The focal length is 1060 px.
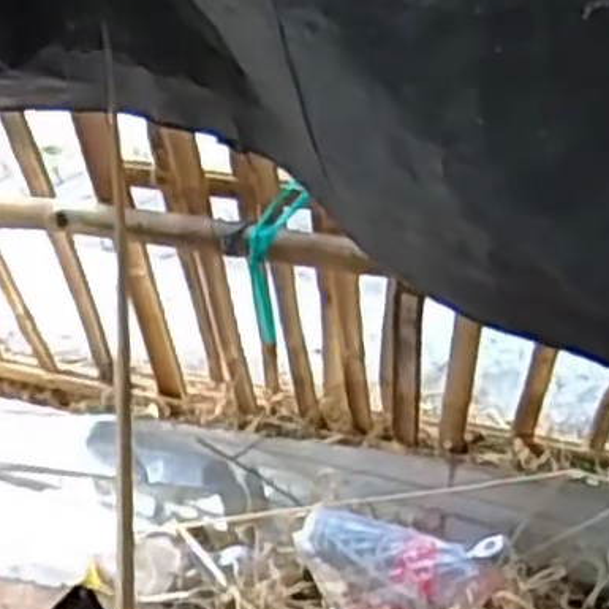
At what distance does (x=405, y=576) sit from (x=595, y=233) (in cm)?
58.0

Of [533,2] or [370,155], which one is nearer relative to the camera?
[533,2]

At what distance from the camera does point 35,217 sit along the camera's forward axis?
119.1cm

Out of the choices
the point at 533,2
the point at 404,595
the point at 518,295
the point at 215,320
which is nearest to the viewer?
the point at 533,2

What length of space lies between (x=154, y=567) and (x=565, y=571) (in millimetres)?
476

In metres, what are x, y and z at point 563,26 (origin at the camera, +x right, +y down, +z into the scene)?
(0.152, -0.164, 0.625)

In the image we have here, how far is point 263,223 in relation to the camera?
1.107 meters

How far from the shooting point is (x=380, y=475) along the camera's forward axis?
50.63 inches

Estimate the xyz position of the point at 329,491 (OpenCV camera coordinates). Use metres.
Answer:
(0.030, 0.225, 1.291)

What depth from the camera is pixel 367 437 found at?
142.5cm

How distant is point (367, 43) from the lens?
0.668m

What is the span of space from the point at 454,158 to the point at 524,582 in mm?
648

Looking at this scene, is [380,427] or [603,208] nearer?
[603,208]

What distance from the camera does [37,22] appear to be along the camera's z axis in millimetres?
919

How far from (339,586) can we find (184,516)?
8.81 inches

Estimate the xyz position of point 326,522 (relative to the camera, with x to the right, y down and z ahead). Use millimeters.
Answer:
(25, 251, 1228)

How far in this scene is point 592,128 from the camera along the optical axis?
680mm

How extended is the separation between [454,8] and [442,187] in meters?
0.158

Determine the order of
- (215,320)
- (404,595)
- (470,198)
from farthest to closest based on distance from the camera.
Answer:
(215,320) → (404,595) → (470,198)

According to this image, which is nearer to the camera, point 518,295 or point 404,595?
point 518,295

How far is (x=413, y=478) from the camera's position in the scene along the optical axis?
1.272 meters

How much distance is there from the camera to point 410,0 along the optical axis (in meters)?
0.631

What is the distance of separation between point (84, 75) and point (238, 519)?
0.620 m
